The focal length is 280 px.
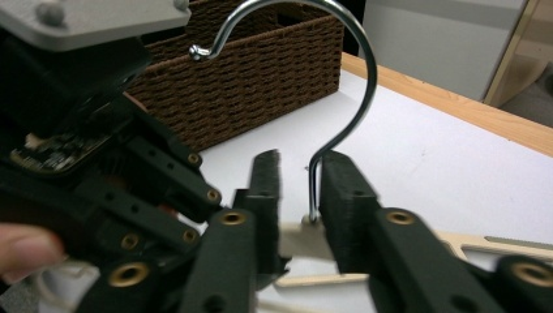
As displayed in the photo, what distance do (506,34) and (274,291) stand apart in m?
1.390

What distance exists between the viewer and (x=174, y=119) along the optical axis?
1.066 feet

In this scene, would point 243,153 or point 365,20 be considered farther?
point 365,20

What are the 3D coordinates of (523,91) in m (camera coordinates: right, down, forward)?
(1.289, -0.335, 1.465)

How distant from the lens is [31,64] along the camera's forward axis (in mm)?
63

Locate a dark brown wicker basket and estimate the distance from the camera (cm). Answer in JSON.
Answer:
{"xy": [261, 84], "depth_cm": 36.7}

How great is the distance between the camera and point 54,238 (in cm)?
7.9

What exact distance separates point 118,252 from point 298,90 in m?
0.357

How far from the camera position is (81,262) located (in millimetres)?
88

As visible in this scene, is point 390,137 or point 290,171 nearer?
point 290,171

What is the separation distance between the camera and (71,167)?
0.267 ft

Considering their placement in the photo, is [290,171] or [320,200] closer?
[320,200]

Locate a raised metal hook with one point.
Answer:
(372, 76)

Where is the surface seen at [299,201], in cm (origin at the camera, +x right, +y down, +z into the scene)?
(2.4, 4.7, 29.5)

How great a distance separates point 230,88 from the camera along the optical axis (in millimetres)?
346

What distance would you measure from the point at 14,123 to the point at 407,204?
291mm

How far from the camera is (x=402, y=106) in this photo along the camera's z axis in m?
0.411

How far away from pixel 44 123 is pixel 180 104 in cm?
25.8

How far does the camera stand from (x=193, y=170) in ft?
0.424
